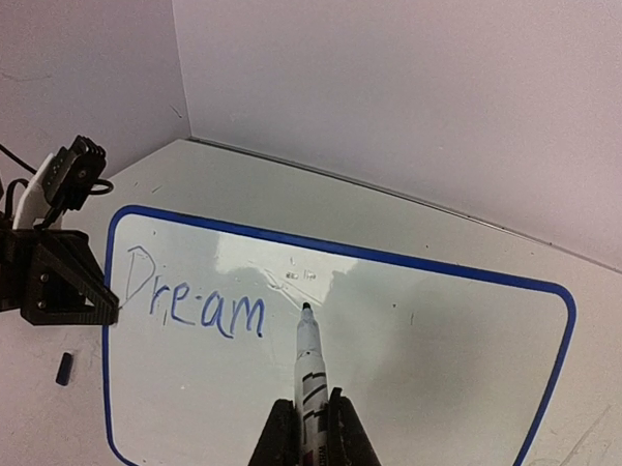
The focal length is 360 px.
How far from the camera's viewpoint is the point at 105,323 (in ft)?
0.70

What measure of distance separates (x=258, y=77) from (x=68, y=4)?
0.42m

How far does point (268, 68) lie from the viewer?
639 mm

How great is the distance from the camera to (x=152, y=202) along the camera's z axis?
1.967 ft

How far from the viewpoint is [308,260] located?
0.611 ft

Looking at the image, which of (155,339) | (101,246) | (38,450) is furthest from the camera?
(101,246)

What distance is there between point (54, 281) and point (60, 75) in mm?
543

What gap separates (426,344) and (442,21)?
450 mm

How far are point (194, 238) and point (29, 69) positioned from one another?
0.59m

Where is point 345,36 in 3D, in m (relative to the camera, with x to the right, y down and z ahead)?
(0.055, -0.318, 0.518)

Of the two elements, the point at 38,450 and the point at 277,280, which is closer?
the point at 277,280

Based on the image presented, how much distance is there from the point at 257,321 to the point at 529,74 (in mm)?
469

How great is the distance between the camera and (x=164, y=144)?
82.0 centimetres

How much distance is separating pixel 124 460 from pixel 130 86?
0.72m

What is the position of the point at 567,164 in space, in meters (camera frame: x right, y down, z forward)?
(0.377, -0.102, 0.426)

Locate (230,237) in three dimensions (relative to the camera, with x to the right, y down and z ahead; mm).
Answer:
(-45, 3, 195)

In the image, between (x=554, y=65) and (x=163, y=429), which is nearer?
(x=163, y=429)

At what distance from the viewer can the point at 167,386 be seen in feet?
0.69

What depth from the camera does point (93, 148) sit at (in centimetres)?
22.0

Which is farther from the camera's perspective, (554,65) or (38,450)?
(554,65)

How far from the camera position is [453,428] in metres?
0.18

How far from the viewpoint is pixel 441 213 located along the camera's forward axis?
1.800 feet

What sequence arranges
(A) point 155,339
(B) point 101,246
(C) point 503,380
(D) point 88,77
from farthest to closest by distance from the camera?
1. (D) point 88,77
2. (B) point 101,246
3. (A) point 155,339
4. (C) point 503,380
